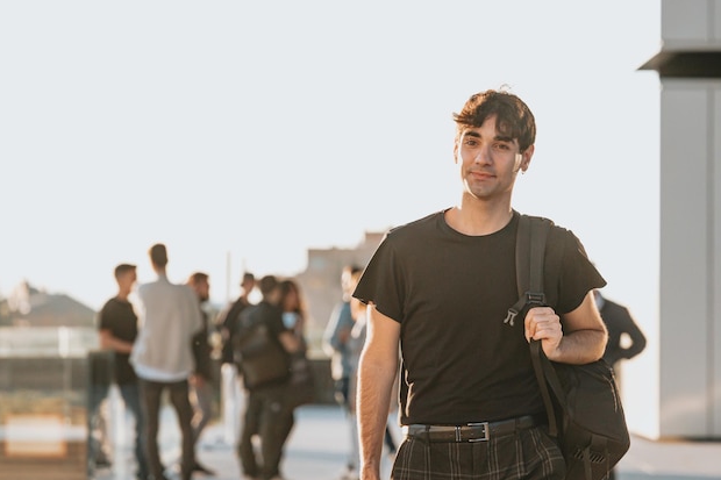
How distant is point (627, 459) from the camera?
16.7 m

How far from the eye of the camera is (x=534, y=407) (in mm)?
4703

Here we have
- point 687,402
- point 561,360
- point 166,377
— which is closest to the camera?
point 561,360

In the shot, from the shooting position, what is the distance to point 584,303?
4.78 metres

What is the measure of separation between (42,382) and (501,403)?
9.11m

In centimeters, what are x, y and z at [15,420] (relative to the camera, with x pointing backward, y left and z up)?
(-1396, 278, -145)

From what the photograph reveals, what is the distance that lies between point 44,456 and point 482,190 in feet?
28.9

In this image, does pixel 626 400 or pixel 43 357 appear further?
pixel 626 400

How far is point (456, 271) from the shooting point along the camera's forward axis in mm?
4699

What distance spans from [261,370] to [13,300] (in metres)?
10.4

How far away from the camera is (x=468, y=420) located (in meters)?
4.68

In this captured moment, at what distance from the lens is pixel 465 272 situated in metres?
4.69

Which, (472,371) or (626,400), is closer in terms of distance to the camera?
(472,371)

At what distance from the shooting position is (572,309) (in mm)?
4777

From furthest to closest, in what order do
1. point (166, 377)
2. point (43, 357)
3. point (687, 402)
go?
point (687, 402) > point (43, 357) > point (166, 377)

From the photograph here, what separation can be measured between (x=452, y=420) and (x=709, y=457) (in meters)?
12.6

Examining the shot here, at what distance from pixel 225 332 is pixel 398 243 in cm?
974

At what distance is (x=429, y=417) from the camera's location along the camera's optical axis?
4.72 meters

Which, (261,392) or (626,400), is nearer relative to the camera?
(261,392)

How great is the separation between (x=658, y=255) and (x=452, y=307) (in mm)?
14599

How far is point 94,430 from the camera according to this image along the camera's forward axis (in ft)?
43.2

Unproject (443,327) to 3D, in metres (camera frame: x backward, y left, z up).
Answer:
(-4.71, -0.23, -0.24)

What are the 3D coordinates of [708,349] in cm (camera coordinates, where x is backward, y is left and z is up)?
(-1875, -377, -118)
